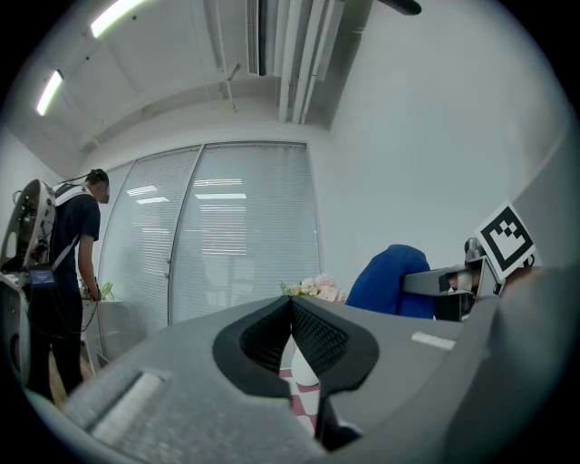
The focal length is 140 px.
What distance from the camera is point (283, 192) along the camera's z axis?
107.7 centimetres

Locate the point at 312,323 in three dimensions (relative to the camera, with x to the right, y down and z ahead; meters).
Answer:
(0.015, 0.061, 0.078)

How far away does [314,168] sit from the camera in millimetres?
1160

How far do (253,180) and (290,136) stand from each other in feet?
2.28

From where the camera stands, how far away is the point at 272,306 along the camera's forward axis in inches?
3.48

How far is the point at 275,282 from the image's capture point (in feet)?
2.81

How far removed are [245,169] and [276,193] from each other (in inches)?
15.10

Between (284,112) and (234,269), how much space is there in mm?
1688

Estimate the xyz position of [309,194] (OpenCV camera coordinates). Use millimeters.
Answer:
(160, -300, 1095)

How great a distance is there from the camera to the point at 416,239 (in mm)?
455

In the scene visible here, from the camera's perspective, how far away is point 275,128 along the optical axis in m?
1.31

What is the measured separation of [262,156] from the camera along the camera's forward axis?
1.19 metres

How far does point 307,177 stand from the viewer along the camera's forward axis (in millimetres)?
1154

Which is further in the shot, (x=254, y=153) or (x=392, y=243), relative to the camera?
(x=254, y=153)

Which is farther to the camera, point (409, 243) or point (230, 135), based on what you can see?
point (230, 135)

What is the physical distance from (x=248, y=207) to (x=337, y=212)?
0.69 meters

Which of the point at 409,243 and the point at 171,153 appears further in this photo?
the point at 171,153
